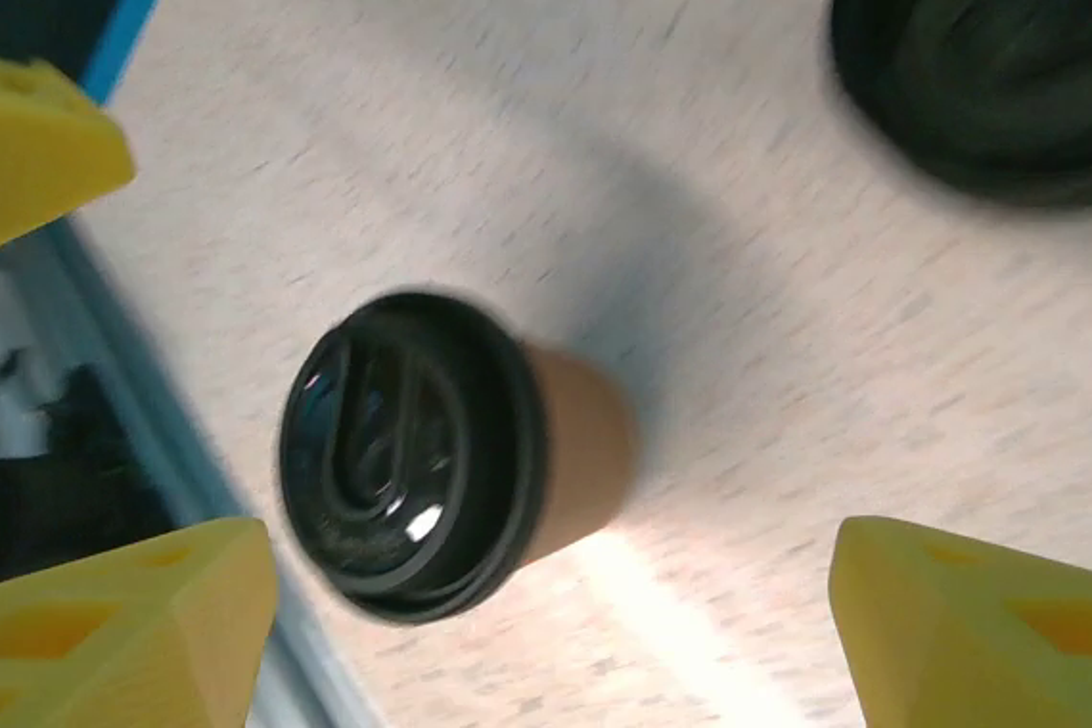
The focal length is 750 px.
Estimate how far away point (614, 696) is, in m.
0.25
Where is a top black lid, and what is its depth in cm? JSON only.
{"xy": [414, 420], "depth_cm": 18.7}
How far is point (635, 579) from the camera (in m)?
0.26
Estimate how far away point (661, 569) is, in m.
0.25
